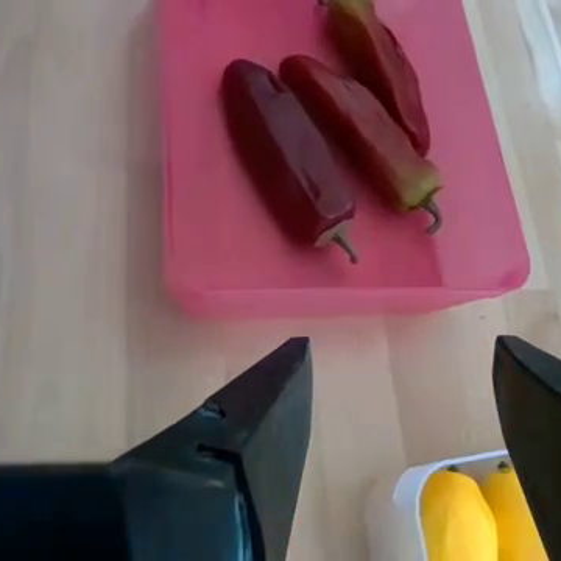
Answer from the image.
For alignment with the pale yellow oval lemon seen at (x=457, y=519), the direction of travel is right.
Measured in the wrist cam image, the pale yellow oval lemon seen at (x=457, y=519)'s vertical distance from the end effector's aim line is 0.128m down.
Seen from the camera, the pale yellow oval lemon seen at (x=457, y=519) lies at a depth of 0.233m.
